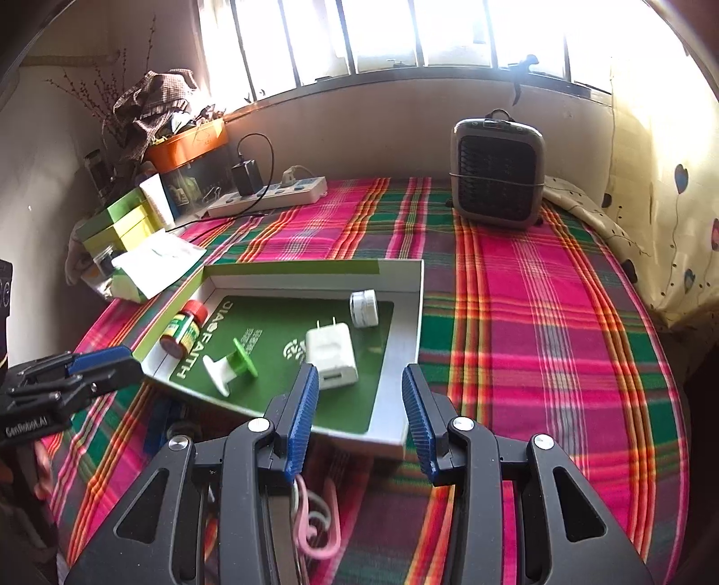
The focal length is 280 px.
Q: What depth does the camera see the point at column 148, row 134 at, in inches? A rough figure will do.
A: It's 17 in away.
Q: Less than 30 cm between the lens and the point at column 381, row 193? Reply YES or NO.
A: NO.
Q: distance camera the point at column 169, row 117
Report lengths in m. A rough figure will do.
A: The camera is 0.46 m from the point at column 169, row 117.
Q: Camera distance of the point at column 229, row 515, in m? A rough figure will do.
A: 0.04 m from the camera.
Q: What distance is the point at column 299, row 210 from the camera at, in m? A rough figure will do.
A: 0.43 m, roughly.
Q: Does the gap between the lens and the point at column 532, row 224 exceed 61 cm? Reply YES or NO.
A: NO.
